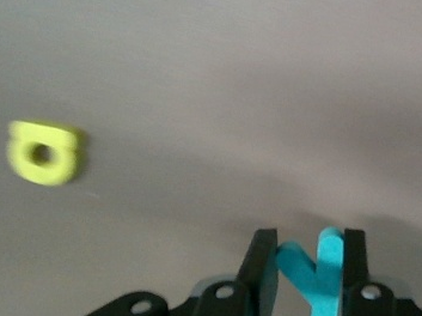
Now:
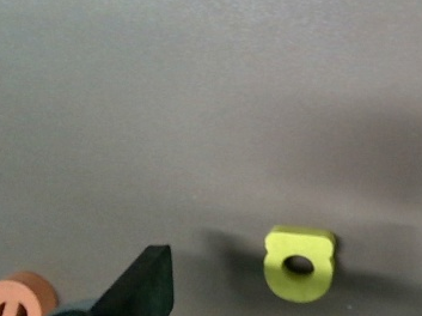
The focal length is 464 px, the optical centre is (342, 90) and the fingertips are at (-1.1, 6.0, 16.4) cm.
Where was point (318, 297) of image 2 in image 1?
[59, 183]
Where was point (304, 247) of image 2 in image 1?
[47, 137]
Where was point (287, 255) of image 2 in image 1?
[29, 142]
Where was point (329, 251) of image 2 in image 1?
[72, 145]
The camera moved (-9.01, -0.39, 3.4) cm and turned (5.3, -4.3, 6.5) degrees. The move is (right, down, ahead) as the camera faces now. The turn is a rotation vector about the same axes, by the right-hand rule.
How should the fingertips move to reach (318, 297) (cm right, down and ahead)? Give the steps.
In image 1: (59, 183)
Lens distortion: small
Corrected for the turn = (59, 183) rotated by (-5.3, 4.3, -6.5) degrees = (113, 253)
Shift in x = 113 - 318 = -205 px
Pixels from centre = 113 - 342 = -229 px
Depth = (focal length * move right - pixels from centre * move ahead) / shift = (464 * (-9.01) - (-229) * 3.4) / (-205) = (-4180.64 - (-778.6)) / (-205) = -3402.04 / (-205) = 16.6 cm
Right of the camera = (x - centre x) * depth / focal length = (318 - 342) * 16.6 / 464 = -0.9 cm
Down from the camera = (y - centre y) * depth / focal length = (297 - 90) * 16.6 / 464 = 7.4 cm
Offset = (right, down, depth) - fingertips = (-0.9, 7.4, 16.6) - (-1.1, 6.0, 16.4) = (0.2, 1.4, 0.2) cm
Would the fingertips close on that exact spot? maybe
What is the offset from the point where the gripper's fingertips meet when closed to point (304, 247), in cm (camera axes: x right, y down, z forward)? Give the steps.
In image 1: (47, 137)
Lens distortion: small
Corrected for the turn = (47, 137) rotated by (-5.3, 4.3, -6.5) degrees = (99, 208)
Shift in x = 99 - 304 = -205 px
Pixels from centre = 99 - 342 = -243 px
Depth = (focal length * move right - pixels from centre * move ahead) / shift = (464 * (-9.01) - (-243) * 3.4) / (-205) = (-4180.64 - (-826.2)) / (-205) = -3354.44 / (-205) = 16.4 cm
Right of the camera = (x - centre x) * depth / focal length = (304 - 342) * 16.4 / 464 = -1.3 cm
Down from the camera = (y - centre y) * depth / focal length = (247 - 90) * 16.4 / 464 = 5.5 cm
Offset = (right, down, depth) - fingertips = (-1.3, 5.5, 16.4) - (-1.1, 6.0, 16.4) = (-0.2, -0.5, 0.0) cm
Would the fingertips close on that exact spot? yes
